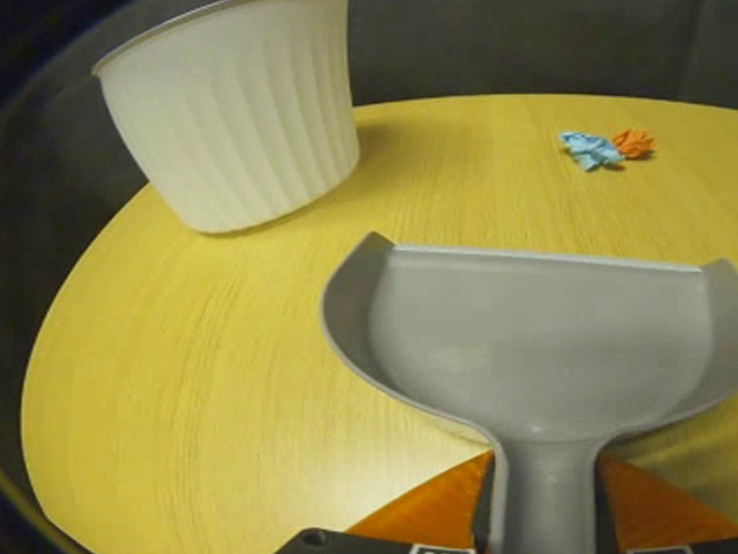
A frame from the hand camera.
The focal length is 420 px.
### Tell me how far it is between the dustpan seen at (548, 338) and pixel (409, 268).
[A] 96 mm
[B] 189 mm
A

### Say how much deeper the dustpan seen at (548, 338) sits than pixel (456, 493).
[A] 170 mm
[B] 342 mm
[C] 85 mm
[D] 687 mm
C

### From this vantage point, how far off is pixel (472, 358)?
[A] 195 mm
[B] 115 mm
A

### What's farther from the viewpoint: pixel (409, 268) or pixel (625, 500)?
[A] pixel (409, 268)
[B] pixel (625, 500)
A

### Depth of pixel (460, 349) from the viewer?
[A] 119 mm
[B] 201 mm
B

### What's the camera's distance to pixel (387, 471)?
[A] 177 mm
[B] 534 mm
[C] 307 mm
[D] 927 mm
A

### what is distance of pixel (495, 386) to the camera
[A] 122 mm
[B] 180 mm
B

